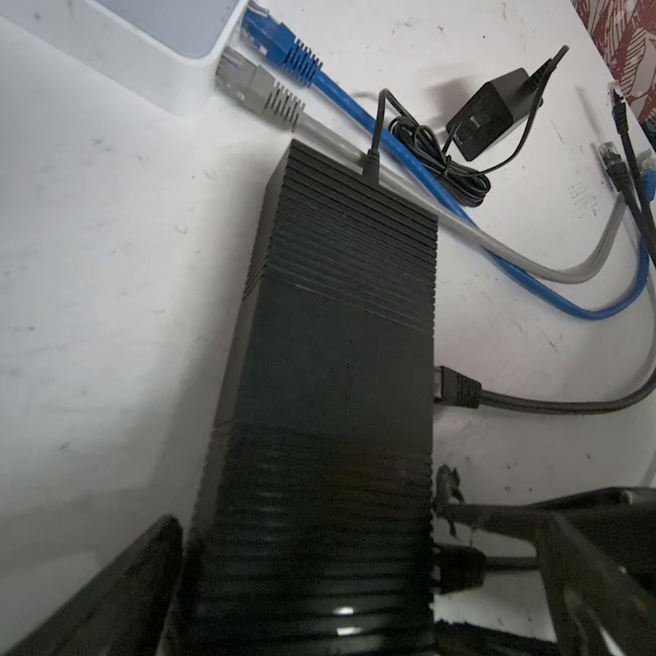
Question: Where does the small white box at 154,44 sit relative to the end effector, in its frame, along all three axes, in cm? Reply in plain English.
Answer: You'd move 6.0 centimetres left, 10.7 centimetres up and 7.4 centimetres forward.

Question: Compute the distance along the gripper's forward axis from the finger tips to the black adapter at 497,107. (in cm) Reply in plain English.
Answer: Roughly 17.0 centimetres.

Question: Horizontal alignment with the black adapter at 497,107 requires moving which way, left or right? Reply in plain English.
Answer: Easy: right.

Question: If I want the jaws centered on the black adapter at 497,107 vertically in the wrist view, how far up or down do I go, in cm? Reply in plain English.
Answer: Moving 9.4 centimetres up aligns it.

